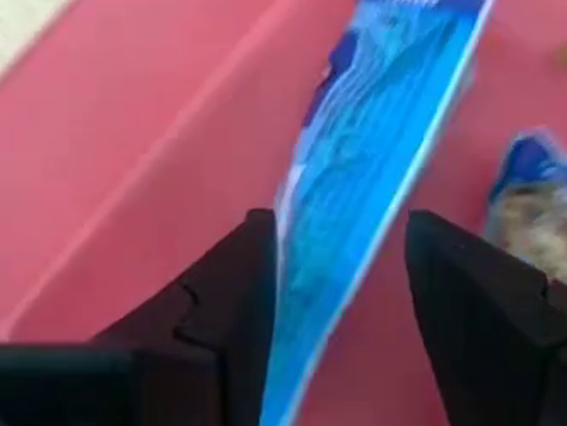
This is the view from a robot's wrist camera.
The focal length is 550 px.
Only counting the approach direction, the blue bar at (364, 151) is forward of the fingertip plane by 13 mm.
